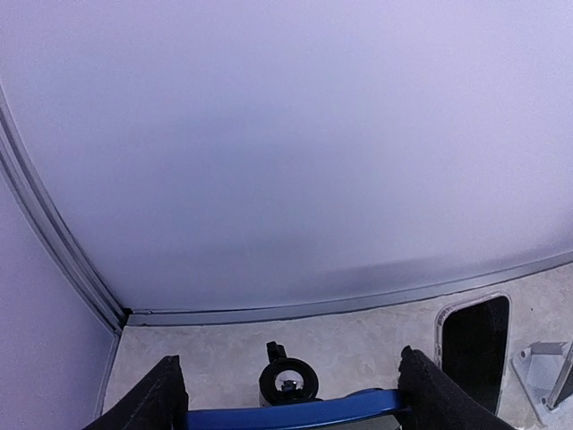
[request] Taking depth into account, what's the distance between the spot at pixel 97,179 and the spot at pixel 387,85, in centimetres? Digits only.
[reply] 32.1
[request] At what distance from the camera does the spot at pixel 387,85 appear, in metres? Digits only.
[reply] 0.266
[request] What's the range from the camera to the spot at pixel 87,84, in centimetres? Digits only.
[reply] 24.5
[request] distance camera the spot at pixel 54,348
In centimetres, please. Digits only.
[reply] 31.2
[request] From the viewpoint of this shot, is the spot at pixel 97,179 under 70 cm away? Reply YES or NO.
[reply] YES.
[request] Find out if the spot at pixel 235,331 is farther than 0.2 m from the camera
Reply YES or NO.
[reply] YES.
